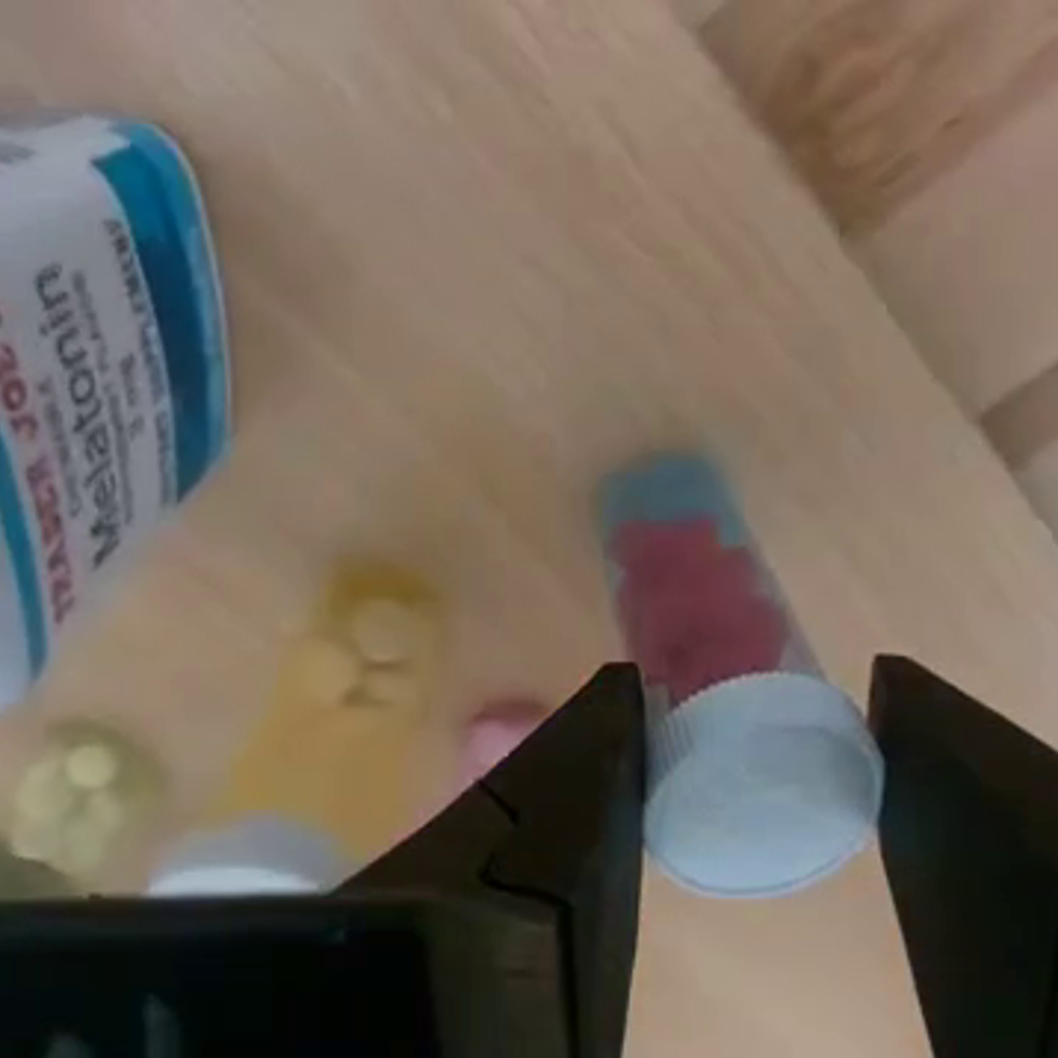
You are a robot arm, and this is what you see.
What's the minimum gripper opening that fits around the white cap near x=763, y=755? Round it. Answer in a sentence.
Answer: The span of the white cap near x=763, y=755 from edge to edge is 2 cm.
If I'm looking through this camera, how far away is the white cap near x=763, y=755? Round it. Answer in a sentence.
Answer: The camera sees the white cap near x=763, y=755 at a depth of 9 cm.
